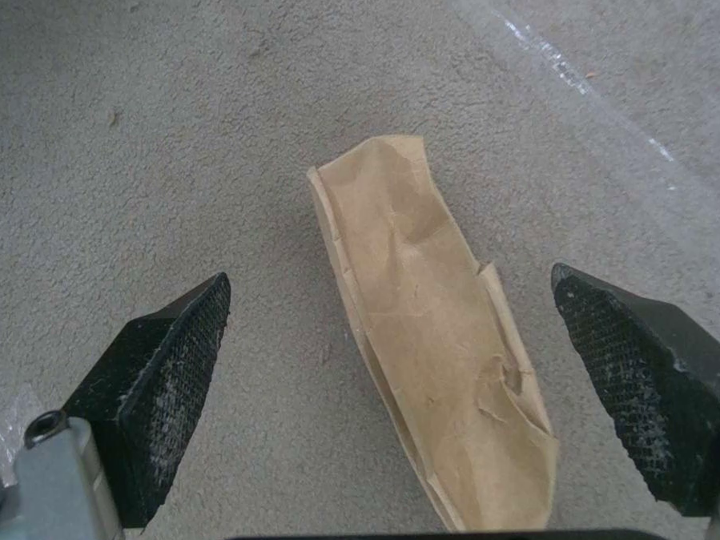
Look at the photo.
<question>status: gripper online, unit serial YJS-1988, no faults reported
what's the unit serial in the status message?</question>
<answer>the unit serial is YJS-1988.</answer>
<question>Roughly how far is point (92, 354) from the paper bag at (434, 338) in the actual scene? Spell it out.</question>
<answer>nineteen centimetres</answer>
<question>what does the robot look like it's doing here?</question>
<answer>reaching down to grab something</answer>
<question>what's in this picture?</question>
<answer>a wrinkled piece of brown paper lying on a rough greyish surface between two black gripper fingers.</answer>
<question>Is point (119, 256) nearer the camera than the paper bag at (434, 338), or is it the reverse?</question>
<answer>the paper bag at (434, 338)</answer>
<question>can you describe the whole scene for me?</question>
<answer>a crumpled strip of brown paper, maybe a flattened bag, lies on a textured grey-beige surface. two black, mesh-textured gripper fingers sit on either side of it. there's a shiny, clear-looking strip across the upper right and a grey piece of hardware in the lower left corner.</answer>
<question>Find the difference in distance from the camera, point (92, 354) versus point (444, 445). Spell it out.</question>
<answer>four centimetres</answer>
